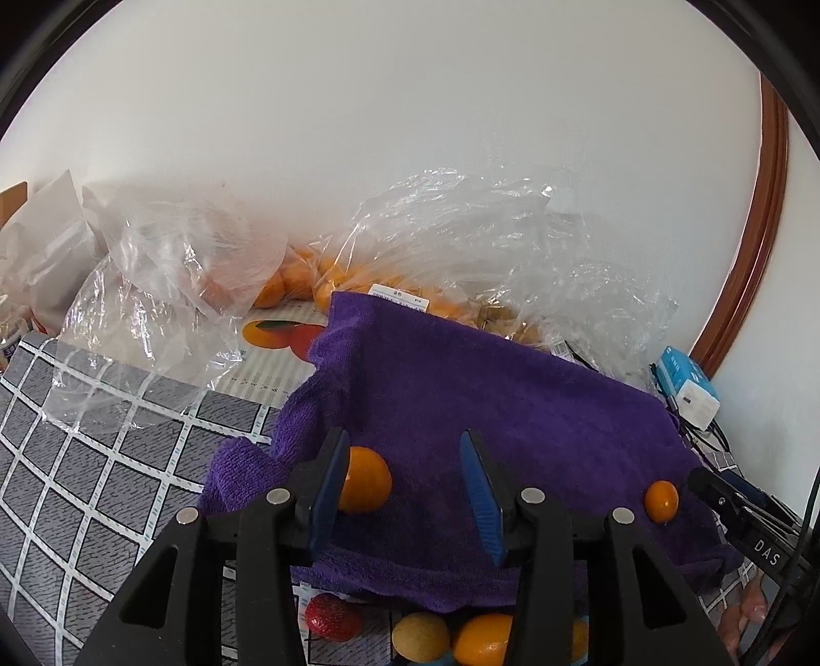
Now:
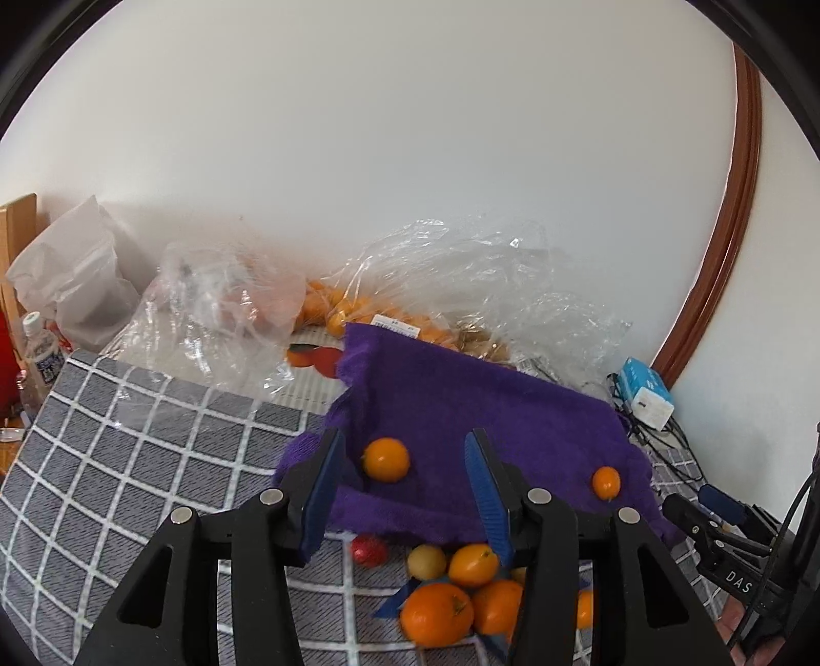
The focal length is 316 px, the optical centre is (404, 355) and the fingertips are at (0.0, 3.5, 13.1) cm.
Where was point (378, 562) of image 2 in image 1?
[347, 634]
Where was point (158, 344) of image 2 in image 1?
[102, 321]
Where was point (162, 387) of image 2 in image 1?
[100, 372]
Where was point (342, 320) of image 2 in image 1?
[332, 290]
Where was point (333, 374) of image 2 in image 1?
[305, 355]
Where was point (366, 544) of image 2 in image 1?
[327, 612]
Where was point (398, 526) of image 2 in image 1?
[384, 571]
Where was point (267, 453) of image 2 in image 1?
[206, 462]
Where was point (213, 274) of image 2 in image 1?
[172, 236]
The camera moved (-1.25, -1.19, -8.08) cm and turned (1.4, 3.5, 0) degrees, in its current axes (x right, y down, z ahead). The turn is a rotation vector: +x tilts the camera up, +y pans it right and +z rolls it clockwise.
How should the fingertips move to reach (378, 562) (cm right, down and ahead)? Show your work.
Same point in image 1: (347, 634)
Lens distortion: too large to triangulate
Depth by eye ~ 16.3 cm
Right of the camera ~ -1.6 cm
Down from the camera ~ 12.7 cm
Offset = (right, down, depth) - fingertips = (-1.6, 12.7, 16.3) - (0.0, 3.5, 13.1) = (-1.6, 9.2, 3.2) cm
Is that point where the fingertips would close? no
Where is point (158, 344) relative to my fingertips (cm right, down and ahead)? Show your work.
Same point in image 1: (102, 321)
Lens distortion: too large to triangulate
Depth by eye ~ 21.9 cm
Right of the camera ~ -22.1 cm
Down from the camera ~ -1.0 cm
Offset = (right, down, depth) - fingertips = (-22.1, -1.0, 21.9) - (0.0, 3.5, 13.1) = (-22.1, -4.5, 8.8) cm
Is that point where the fingertips would close? no
